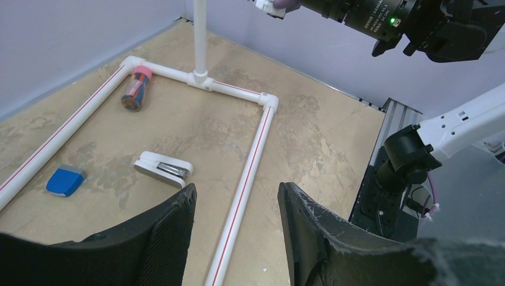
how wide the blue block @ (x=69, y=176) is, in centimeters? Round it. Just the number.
5
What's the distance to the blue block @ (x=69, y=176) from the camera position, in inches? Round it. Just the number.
17
